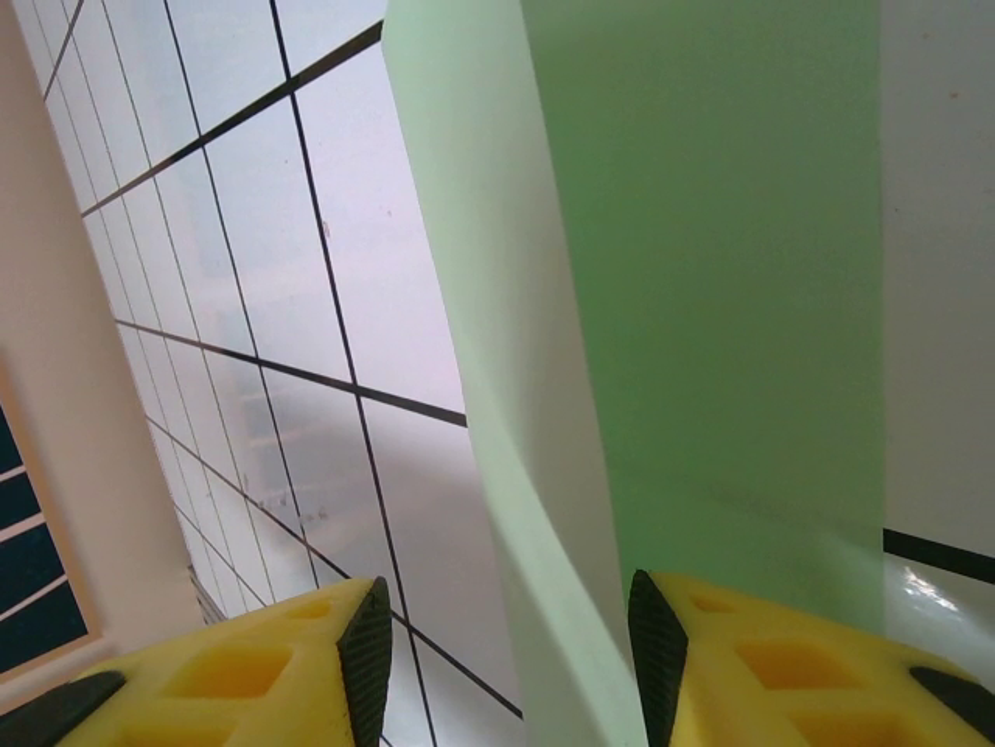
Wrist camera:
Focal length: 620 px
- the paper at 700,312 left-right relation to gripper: right
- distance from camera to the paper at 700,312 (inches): 4.1
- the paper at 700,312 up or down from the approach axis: up
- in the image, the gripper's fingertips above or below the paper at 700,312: below
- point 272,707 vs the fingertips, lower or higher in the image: lower
